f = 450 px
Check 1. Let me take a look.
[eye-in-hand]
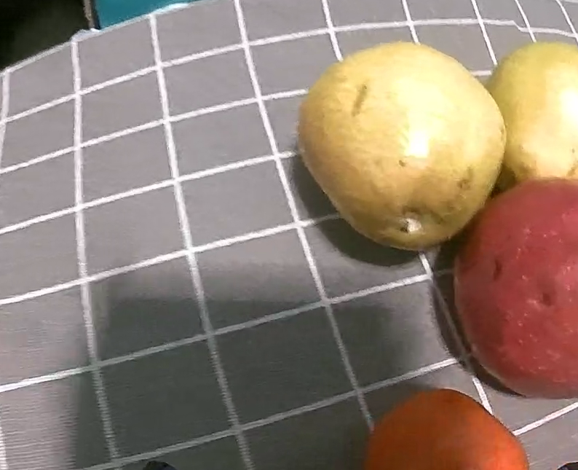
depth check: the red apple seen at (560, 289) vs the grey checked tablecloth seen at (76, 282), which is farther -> the grey checked tablecloth
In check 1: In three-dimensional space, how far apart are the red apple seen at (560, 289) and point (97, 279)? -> 147 millimeters
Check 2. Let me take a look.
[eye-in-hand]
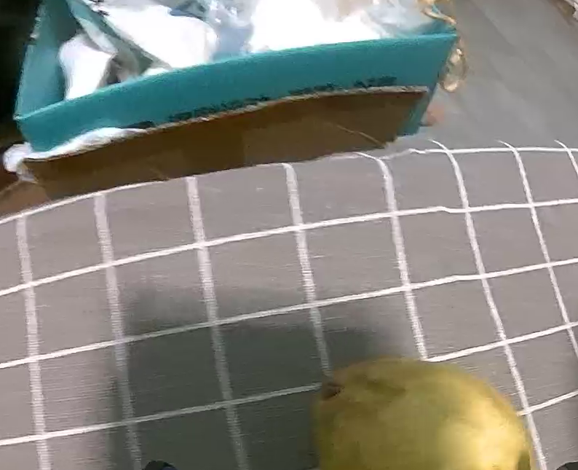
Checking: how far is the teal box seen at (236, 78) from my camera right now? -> 310 millimeters
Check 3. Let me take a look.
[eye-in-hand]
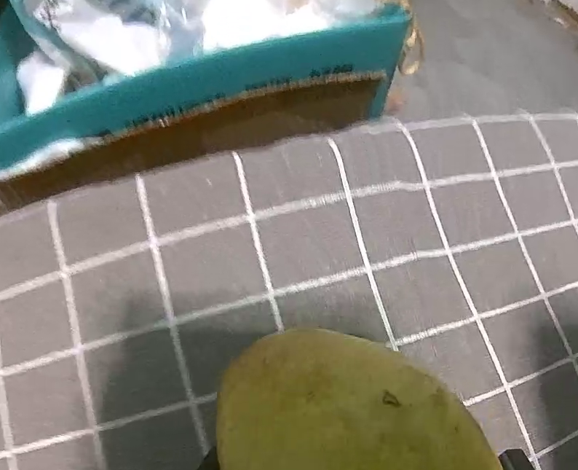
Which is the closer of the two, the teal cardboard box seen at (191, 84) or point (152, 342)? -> point (152, 342)
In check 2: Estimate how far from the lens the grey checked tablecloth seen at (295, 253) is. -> 184 millimeters
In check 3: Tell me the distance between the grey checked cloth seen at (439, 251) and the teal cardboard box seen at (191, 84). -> 217 millimeters
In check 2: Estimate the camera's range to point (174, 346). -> 170 millimeters
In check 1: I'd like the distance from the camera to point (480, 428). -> 93 millimeters
